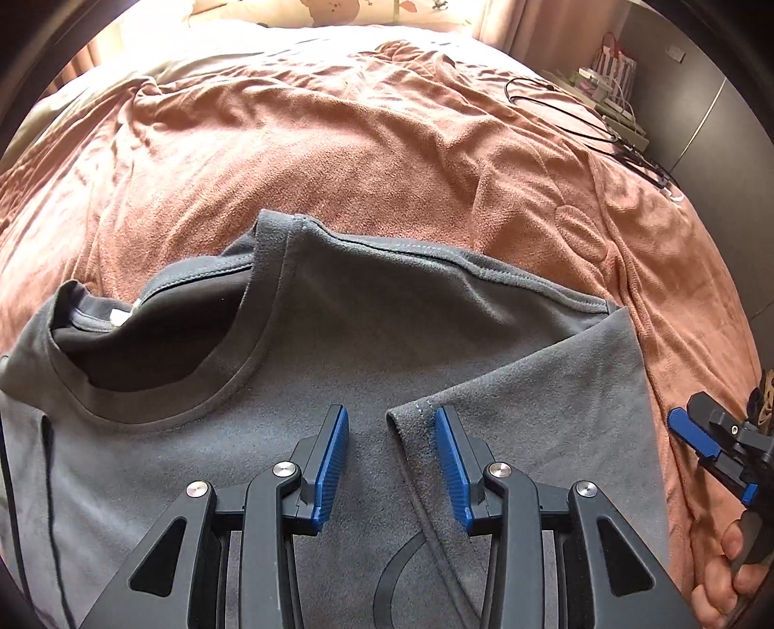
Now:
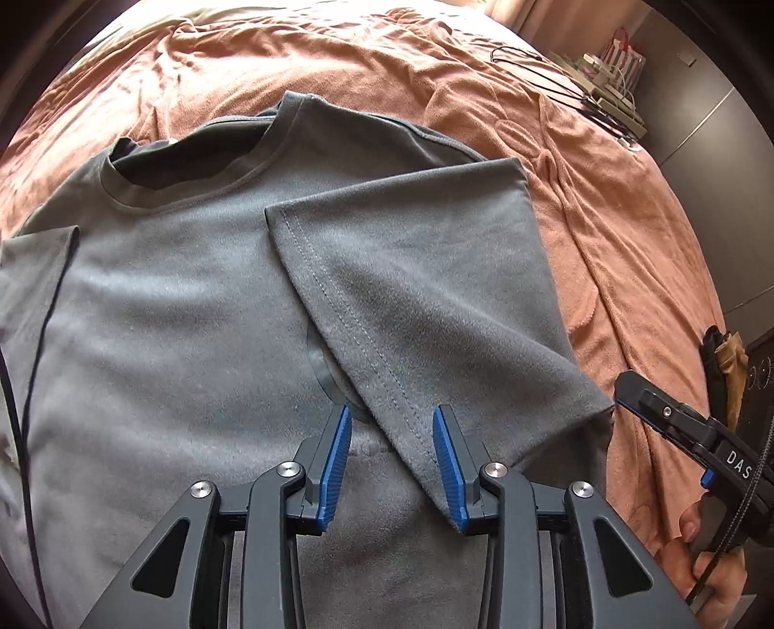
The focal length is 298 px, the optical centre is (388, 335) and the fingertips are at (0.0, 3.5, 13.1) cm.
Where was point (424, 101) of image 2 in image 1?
[466, 197]
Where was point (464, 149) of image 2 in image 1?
[536, 285]
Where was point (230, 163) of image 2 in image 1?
[202, 362]
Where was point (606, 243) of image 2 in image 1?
[674, 358]
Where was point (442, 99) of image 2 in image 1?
[492, 193]
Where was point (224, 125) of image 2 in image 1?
[176, 294]
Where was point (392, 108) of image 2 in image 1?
[425, 216]
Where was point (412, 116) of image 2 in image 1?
[455, 227]
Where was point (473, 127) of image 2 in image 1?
[537, 235]
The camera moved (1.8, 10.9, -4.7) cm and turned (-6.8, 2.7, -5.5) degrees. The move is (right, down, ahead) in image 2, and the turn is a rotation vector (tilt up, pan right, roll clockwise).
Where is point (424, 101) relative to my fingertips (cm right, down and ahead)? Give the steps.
Match in image 1: (466, 197)
Lens distortion: too large to triangulate
Estimated depth ~ 20.4 cm
Right of the camera ~ 3.2 cm
Down from the camera ~ -20.9 cm
Offset = (right, down, depth) - fingertips = (3.2, -20.9, 20.4) - (0.0, 3.5, 13.1) = (3.2, -24.4, 7.3) cm
Between the fingers? no
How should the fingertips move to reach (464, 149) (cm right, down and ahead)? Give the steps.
Match in image 1: (536, 285)
Lens distortion: too large to triangulate
Estimated depth ~ 19.8 cm
Right of the camera ~ 6.0 cm
Down from the camera ~ -14.9 cm
Offset = (right, down, depth) - fingertips = (6.0, -14.9, 19.8) - (0.0, 3.5, 13.1) = (6.0, -18.4, 6.7) cm
Between the fingers? no
